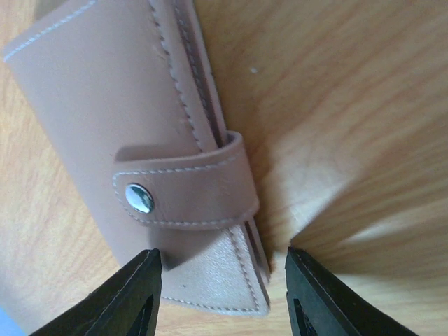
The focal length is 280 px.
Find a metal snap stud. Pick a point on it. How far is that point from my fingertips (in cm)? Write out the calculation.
Where the fingertips would meet: at (223, 263), depth: about 9.5 cm
Metal snap stud: at (138, 197), depth: about 8.2 cm
Ahead = object depth - fingertip depth = 8.2 - 9.5 = -1.3 cm
Right of the fingertips: about -2.5 cm
Down from the fingertips: about -2.4 cm
Straight-line distance = sqrt(ahead^2 + right^2 + down^2) = sqrt((-1.3)^2 + (-2.5)^2 + (-2.4)^2) = 3.7 cm
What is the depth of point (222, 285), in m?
0.09
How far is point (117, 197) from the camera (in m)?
0.09
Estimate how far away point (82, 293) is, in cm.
25.1
